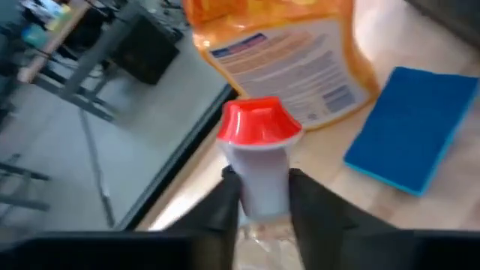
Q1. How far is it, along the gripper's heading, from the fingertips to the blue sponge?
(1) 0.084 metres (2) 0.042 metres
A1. 1

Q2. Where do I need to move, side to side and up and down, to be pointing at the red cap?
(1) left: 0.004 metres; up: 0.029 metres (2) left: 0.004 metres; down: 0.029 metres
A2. 1

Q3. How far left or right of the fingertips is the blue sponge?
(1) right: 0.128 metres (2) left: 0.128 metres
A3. 1

